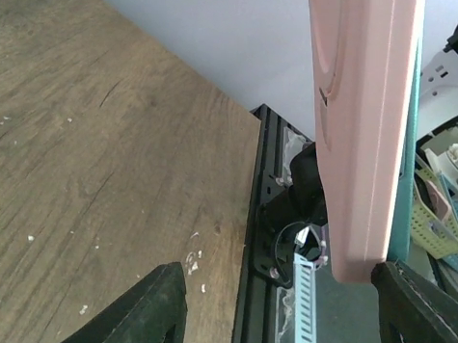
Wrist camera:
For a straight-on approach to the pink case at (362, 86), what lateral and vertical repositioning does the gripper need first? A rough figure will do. right: 0.02 m / up: 0.05 m
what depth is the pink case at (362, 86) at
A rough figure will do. 0.07 m
